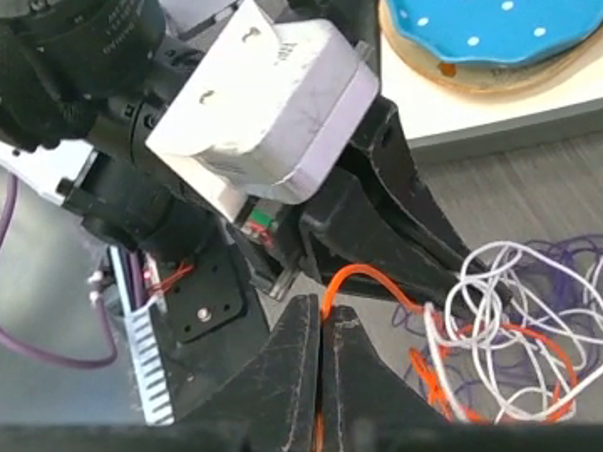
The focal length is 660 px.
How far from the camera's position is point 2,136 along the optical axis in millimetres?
274

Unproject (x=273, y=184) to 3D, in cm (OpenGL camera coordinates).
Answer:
(-0.7, 1.0, -16.6)

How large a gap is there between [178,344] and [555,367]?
306 mm

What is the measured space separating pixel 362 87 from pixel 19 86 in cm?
13.3

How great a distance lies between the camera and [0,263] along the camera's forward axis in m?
0.707

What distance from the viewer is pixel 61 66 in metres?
0.223

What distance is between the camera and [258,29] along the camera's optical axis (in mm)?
169

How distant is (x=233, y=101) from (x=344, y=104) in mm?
28

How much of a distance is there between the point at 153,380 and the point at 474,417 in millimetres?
273

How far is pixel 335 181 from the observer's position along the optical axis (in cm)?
21.2

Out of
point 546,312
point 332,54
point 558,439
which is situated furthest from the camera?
point 546,312

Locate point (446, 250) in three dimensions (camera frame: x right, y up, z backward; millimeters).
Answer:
(58, -10, -258)

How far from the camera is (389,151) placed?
0.226 metres

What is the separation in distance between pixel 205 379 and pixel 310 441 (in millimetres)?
483

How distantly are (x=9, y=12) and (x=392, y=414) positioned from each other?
0.172m

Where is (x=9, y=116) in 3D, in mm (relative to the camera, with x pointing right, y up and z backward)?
(-115, 43, -263)

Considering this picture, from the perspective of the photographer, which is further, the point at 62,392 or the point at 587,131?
the point at 62,392

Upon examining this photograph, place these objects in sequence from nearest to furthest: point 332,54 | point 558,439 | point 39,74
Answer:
point 558,439
point 332,54
point 39,74

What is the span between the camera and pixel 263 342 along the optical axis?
531 mm

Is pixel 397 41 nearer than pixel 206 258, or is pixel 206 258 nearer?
pixel 397 41

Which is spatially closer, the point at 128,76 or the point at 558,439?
the point at 558,439

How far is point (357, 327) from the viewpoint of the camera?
121 millimetres

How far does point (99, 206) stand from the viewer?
0.478 metres
